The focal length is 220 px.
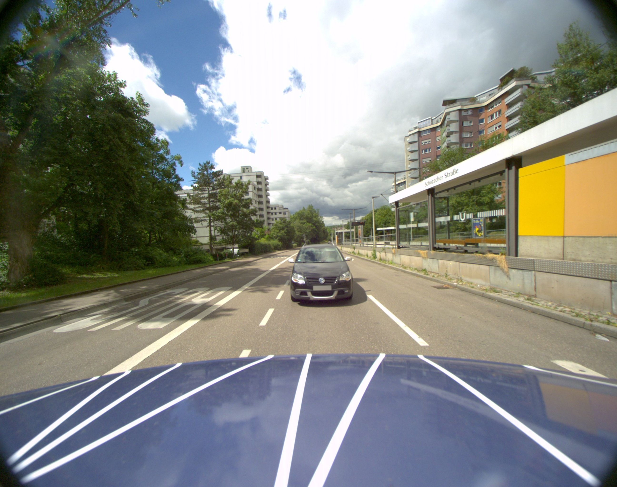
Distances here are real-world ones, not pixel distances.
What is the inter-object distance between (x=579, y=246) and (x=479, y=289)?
269 cm

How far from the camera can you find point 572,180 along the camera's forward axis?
13.1 ft

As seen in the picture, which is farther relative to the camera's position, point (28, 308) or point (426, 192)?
point (426, 192)

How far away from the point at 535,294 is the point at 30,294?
48.4 feet

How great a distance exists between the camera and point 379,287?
24.9ft

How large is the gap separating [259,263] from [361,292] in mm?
13442

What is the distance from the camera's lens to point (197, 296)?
735 centimetres

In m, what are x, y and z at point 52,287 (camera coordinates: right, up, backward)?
(-9.70, -1.58, -8.18)

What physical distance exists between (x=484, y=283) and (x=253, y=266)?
13.8 meters

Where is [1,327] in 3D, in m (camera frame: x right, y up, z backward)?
(-6.41, -1.70, -4.50)

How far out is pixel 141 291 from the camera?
7935mm

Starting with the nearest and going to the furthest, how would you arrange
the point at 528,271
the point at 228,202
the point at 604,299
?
the point at 604,299 < the point at 528,271 < the point at 228,202

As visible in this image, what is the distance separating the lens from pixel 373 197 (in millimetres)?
17071

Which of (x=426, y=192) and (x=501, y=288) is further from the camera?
(x=426, y=192)

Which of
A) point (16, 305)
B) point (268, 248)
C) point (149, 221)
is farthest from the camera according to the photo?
point (268, 248)

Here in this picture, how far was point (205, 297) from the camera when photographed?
23.6 feet

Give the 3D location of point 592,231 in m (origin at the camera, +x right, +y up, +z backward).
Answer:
(4.88, 0.24, -3.75)

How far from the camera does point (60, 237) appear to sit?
14380 millimetres

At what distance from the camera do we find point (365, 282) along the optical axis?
8.71 meters

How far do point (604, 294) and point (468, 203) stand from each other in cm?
3494

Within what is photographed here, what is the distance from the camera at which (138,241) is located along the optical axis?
634 inches

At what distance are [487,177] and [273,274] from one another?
9884 mm
